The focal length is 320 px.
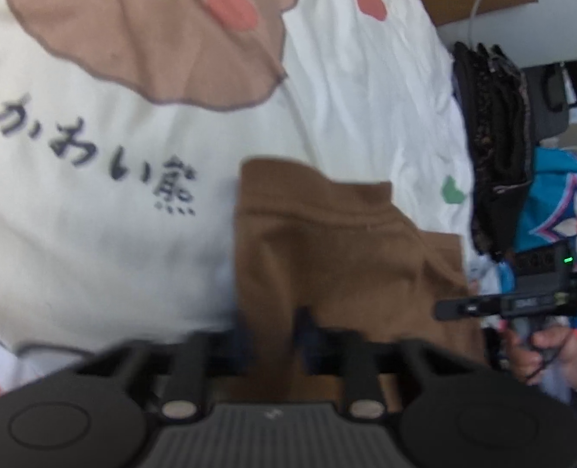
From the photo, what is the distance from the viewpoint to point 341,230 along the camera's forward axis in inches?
6.43

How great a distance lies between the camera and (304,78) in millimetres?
191

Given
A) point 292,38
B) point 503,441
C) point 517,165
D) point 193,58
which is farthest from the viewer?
point 517,165

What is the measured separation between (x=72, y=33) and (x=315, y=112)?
0.151 m

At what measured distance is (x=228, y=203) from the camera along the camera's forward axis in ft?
0.496

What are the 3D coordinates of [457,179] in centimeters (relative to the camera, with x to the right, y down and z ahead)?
(21.6, -6.9, 36.2)

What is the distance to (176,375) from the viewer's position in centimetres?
6.9

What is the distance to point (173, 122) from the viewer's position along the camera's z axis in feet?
0.432

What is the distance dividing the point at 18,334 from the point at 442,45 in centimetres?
58.9

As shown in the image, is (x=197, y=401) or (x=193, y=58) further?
(x=193, y=58)

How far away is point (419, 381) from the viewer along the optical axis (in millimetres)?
68

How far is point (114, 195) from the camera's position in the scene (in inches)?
4.51

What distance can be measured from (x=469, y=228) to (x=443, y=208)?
81mm

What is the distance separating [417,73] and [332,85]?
0.177m

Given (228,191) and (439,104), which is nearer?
(228,191)

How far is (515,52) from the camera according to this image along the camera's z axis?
1.330ft

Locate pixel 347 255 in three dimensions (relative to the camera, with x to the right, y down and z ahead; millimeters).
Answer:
(31, 11, 167)
